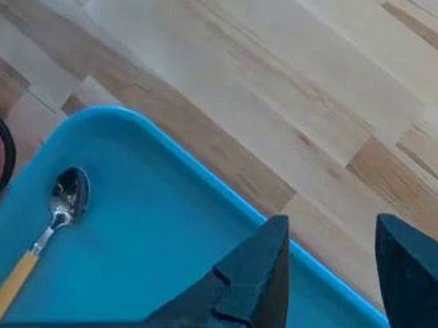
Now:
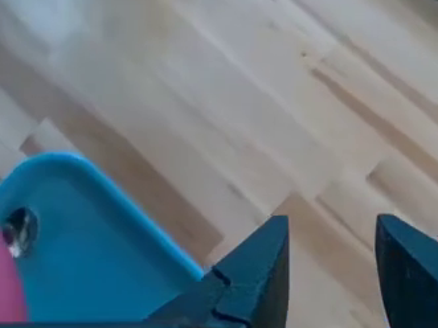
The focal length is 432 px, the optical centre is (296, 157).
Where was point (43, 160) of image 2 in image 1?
[88, 117]
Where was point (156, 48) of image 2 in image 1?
out of view
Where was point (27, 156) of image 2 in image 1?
[70, 115]
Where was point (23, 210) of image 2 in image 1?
[73, 171]
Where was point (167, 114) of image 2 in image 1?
[222, 61]
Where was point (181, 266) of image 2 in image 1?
[251, 220]
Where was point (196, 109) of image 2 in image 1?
[255, 53]
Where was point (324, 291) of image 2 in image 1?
hidden
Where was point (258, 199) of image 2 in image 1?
[330, 147]
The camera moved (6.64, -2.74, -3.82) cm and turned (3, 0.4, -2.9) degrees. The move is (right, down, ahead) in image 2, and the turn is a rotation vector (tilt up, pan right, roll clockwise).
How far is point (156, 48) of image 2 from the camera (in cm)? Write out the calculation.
Match in image 1: out of view, so can't triangulate
Depth ~ 45.5 cm
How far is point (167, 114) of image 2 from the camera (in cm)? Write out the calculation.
Match in image 1: (222, 61)
Lens distortion: small
Without the rotation = (222, 61) rotated by (-3, -0.4, 2.9) degrees = (224, 81)
Parallax in x = 224 - 167 = 57 px
Pixels from centre = 224 - 296 = -72 px
Depth = (focal length * move right - pixels from centre * move ahead) / parallax = (432 * 6.64 - (-72) * (-3.82)) / 57 = (2868.48 - 275.04) / 57 = 2593.44 / 57 = 45.5 cm
